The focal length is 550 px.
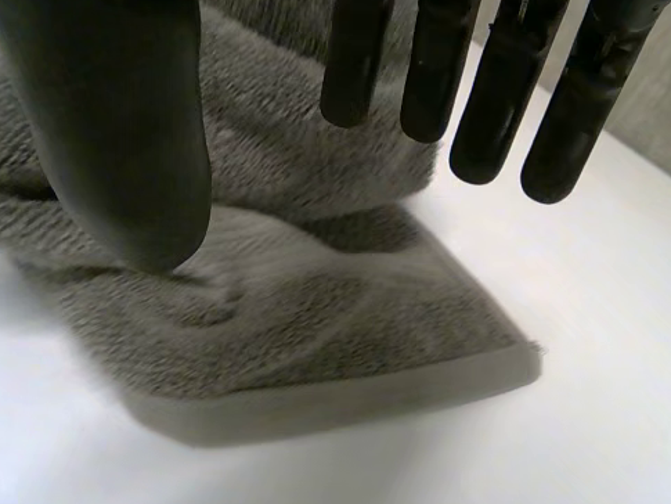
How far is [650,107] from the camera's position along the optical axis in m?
0.60

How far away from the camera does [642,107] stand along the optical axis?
1.990 feet

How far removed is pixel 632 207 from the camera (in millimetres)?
516

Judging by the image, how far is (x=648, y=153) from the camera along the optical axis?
2.009 ft

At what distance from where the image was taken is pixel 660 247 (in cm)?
47.8
